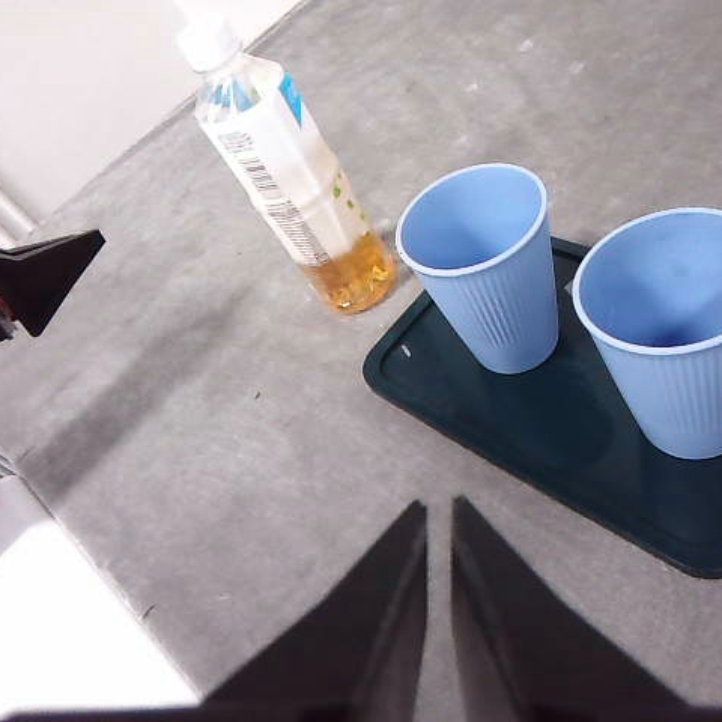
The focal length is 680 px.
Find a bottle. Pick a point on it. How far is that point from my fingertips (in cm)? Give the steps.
Where the fingertips would meet: pixel (441, 521), depth ≈ 12.3 cm
Bottle: pixel (251, 113), depth ≈ 38.2 cm
Forward = object depth − fingertip depth = 38.2 − 12.3 = 25.9 cm
Right of the fingertips ≈ -10.4 cm
Down from the fingertips ≈ -16.7 cm
Total distance = √(forward² + right² + down²) = √(25.9² + (-10.4)² + (-16.7)²) = 32.5 cm
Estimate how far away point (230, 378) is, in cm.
52.0
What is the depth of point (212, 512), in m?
0.447
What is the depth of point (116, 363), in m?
0.586
